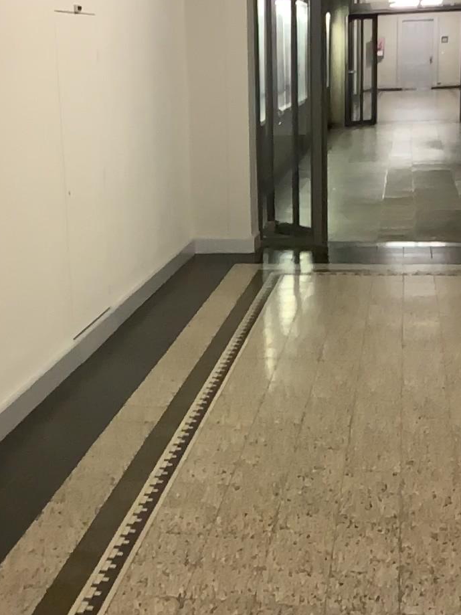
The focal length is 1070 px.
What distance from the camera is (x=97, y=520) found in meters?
3.56

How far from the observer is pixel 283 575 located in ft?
10.4

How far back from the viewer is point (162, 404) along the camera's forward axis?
15.3 feet

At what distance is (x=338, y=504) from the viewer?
3.65 meters

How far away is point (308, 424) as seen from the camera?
4396mm

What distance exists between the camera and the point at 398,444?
4.17 metres
